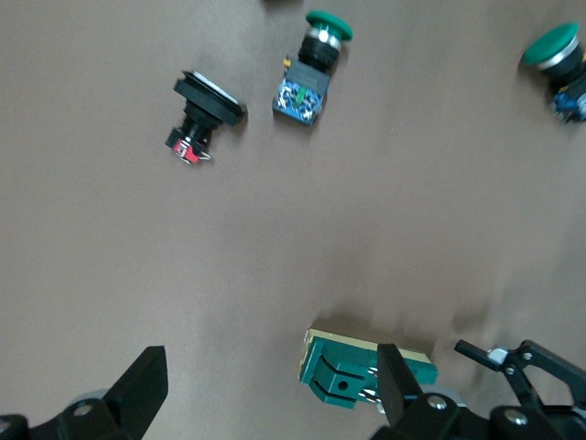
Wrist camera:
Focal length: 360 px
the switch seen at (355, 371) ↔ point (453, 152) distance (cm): 20.4
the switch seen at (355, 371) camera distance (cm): 29.3
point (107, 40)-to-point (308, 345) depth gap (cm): 4.7
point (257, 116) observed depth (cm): 29.1
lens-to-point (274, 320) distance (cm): 32.7
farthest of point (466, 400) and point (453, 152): point (466, 400)
